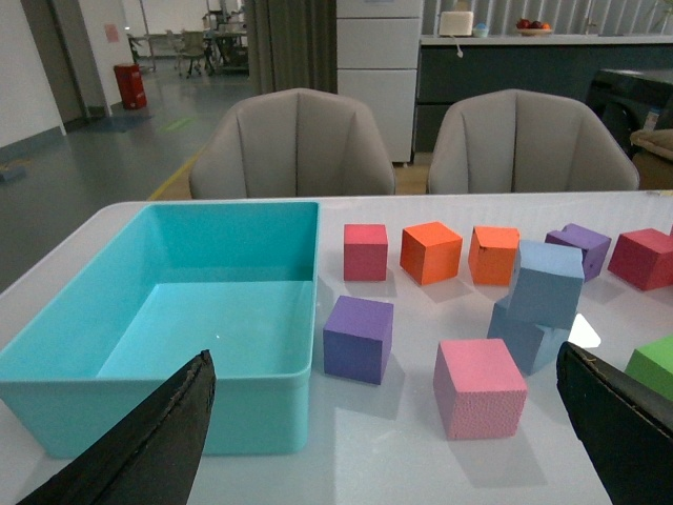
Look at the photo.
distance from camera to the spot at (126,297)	20 in
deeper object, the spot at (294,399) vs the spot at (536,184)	The spot at (536,184)
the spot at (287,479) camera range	13 in
